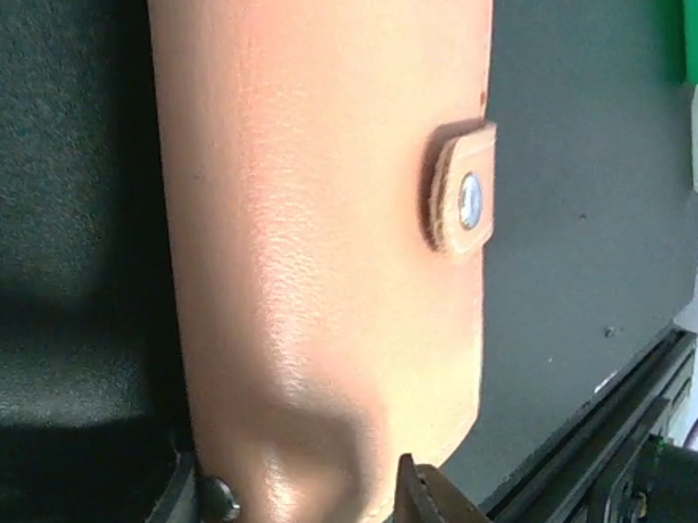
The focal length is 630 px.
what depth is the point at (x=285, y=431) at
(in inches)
Roughly 3.4 inches.

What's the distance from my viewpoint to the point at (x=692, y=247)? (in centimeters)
Estimated at 55.6 centimeters.

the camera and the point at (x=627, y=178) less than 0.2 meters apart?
no

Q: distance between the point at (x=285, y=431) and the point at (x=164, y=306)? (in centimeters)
The distance is about 2.6 centimeters.

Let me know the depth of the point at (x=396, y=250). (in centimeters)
About 10.2 centimeters.

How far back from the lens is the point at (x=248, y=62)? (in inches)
It's about 2.9 inches away.

